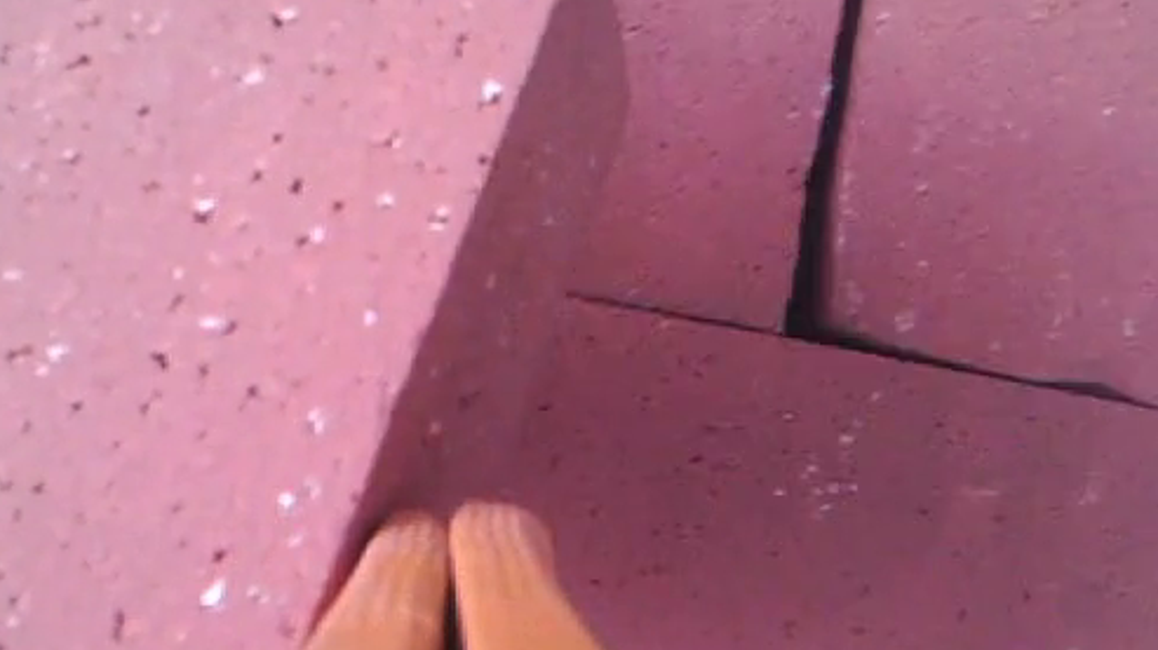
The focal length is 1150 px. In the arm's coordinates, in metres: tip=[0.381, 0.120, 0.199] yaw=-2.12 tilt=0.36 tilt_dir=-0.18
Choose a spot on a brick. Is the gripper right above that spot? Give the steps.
Brick: at (1022, 207)
Where the gripper would land: (533, 400)
Error right in the image ≈ 0.115 m
Error up in the image ≈ 0.049 m
Image right, in the arm's axes = (cos(yaw), sin(yaw)) = (cos(-2.12), sin(-2.12)) = (-0.522, -0.853)
Image up, in the arm's axes = (-sin(yaw), cos(yaw)) = (0.853, -0.522)
Move = error right × image right + error up × image up = 0.115 × (-0.522, -0.853) + 0.049 × (0.853, -0.522) = (-0.018, -0.124) m
Target = tip + move = (0.381, 0.120) + (-0.018, -0.124) = (0.363, -0.004) m
Distance to move = √((-0.018)² + (-0.124)²) = 0.125 m
Lined up (within 0.02 m)? 0.125 ≥ 0.02, so no
